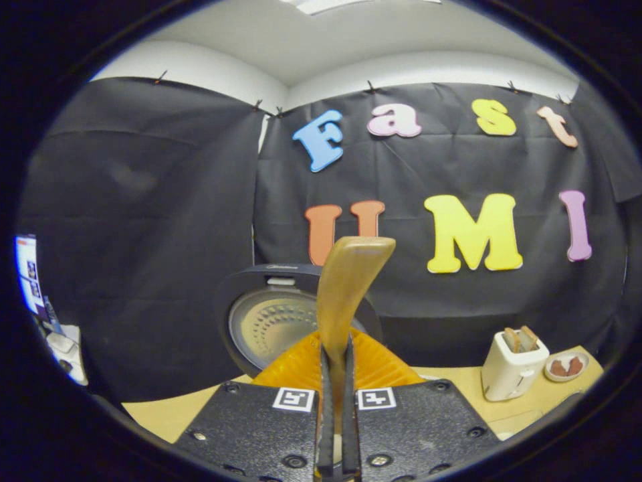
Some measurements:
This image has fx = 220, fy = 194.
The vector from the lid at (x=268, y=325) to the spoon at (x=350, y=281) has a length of 0.190 meters.
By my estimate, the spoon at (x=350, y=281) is 0.088 meters from the camera.
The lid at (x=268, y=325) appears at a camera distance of 0.233 meters.
